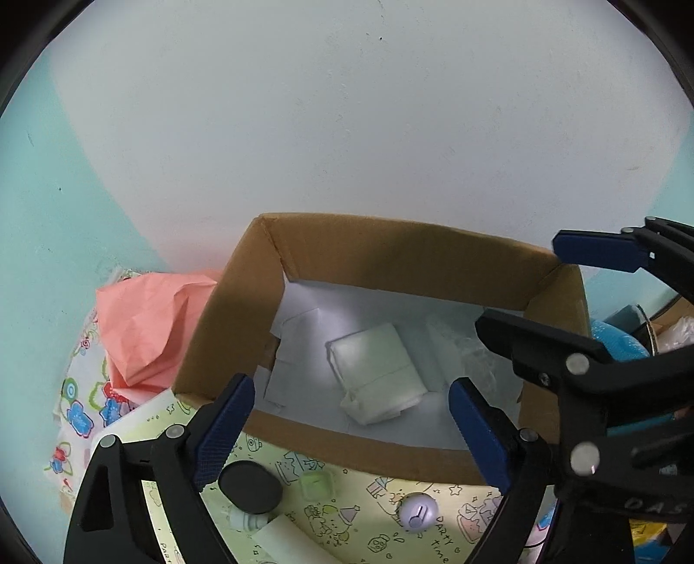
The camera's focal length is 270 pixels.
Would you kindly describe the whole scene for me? An open cardboard box sits on a surface with a pale yellow, doodle-printed covering, in front of a white and light blue background. Crumpled pink material lies to its left, and a few small objects rest in front of it. Dark gripper fingers reach in from the bottom and the right side.
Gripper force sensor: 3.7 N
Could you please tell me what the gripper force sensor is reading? The gripper force sensor is reading 3.7 N.
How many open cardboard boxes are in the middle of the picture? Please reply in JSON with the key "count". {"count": 1}
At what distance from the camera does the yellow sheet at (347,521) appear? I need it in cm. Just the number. 19.1
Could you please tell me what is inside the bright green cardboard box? The cardboard box is actually brown, and it holds a folded white item along with some clear, crinkled plastic.
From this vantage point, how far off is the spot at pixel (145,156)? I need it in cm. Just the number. 20.5
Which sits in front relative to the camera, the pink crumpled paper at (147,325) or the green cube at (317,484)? green cube
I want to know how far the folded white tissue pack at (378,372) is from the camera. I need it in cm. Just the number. 25.7
